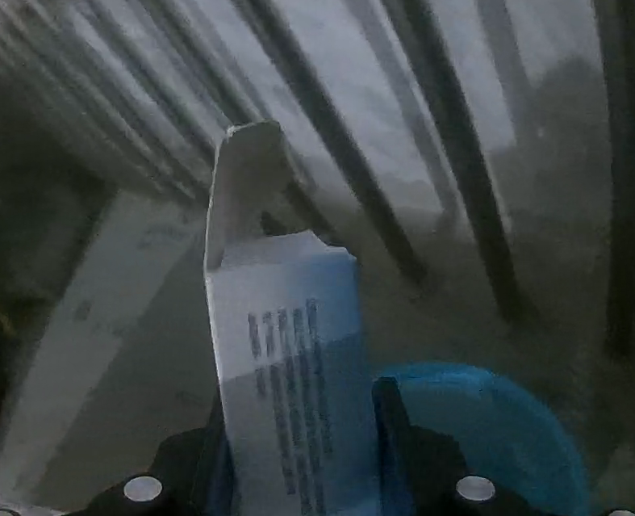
> Point (553, 358) vs point (13, 232): is the first one farther from the camera? (Y/N)
N
> What's the z-distance of point (223, 452) from the camera?
8.8 cm
> Find the difference in distance from the camera, point (553, 318) versus point (435, 392).
17.5 cm
> Is point (124, 385) nearer to the camera than point (401, 295), or the other way round?
point (401, 295)
> I'm wondering how far point (553, 358) is from point (401, 295).
22.0 cm
> Point (435, 392) from point (13, 232), distance?
134.3 cm
